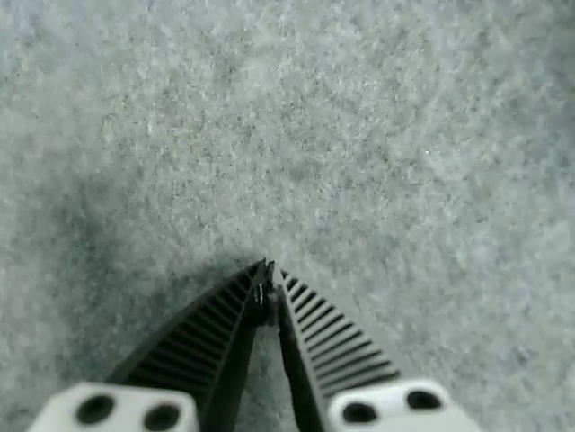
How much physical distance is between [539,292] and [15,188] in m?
0.182

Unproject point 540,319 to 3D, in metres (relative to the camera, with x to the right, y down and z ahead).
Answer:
(0.071, 0.029, 0.114)

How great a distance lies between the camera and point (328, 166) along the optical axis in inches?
5.05

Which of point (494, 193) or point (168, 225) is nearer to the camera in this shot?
point (494, 193)

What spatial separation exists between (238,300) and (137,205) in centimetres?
5.7

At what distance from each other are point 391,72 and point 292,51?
3.2 centimetres

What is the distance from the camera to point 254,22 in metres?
0.134

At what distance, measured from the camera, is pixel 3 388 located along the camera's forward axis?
0.507ft

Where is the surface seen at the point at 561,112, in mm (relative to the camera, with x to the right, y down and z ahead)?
(77, -29, 114)

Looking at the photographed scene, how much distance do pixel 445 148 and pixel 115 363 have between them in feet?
0.431

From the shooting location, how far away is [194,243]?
0.138 metres

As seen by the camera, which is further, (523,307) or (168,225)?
(168,225)

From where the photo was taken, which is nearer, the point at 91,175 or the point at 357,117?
the point at 357,117

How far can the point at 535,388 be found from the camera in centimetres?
11.4

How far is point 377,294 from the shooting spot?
0.125 m

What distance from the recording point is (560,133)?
4.49 inches

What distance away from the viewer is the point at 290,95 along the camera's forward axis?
0.131 metres

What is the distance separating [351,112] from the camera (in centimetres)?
12.7

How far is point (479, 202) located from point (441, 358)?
0.047 metres

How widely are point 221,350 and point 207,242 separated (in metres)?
0.050

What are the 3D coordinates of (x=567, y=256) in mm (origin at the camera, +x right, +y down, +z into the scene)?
(78, 11, 113)
